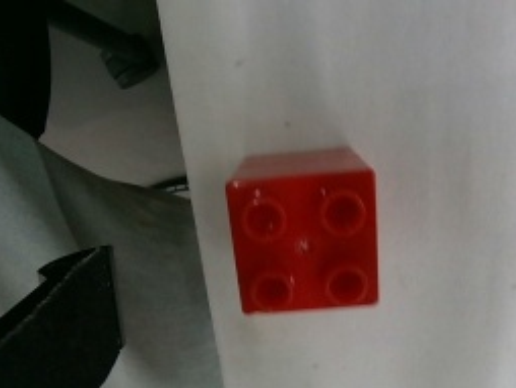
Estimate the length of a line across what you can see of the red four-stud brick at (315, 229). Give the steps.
Real size ≈ 3.1 cm
Edges: (233, 236), (377, 225)
Size in pixels = √((377 − 233)² + (236 − 225)²) = 144 px
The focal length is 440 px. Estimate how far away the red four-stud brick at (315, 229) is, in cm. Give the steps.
Distance = focal length × real size / size in pixels = 440 × 3.1 / 144 = 9.5 cm
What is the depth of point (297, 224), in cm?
9.3
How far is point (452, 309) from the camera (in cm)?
14.4
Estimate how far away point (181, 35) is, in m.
0.12
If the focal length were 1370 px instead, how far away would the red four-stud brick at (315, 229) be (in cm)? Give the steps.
Distance = focal length × real size / size in pixels = 1370 × 3.1 / 144 = 29.5 cm
